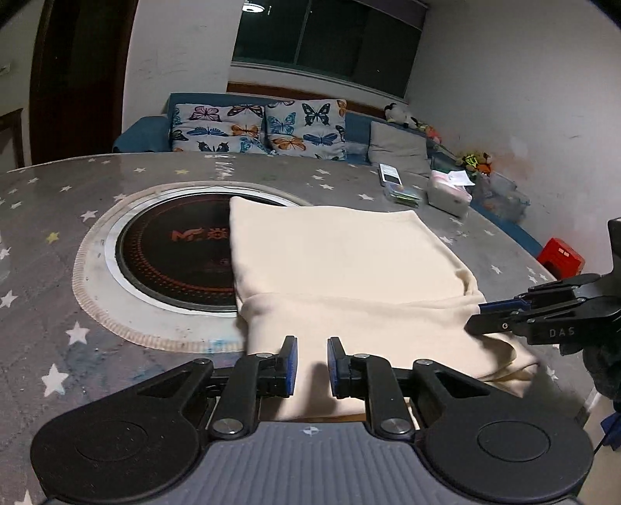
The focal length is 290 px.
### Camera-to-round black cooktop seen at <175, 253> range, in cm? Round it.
27 cm

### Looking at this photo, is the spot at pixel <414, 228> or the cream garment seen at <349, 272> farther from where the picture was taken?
the spot at pixel <414, 228>

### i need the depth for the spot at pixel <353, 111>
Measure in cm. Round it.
233 cm

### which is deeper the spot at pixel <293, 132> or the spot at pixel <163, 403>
the spot at pixel <293, 132>

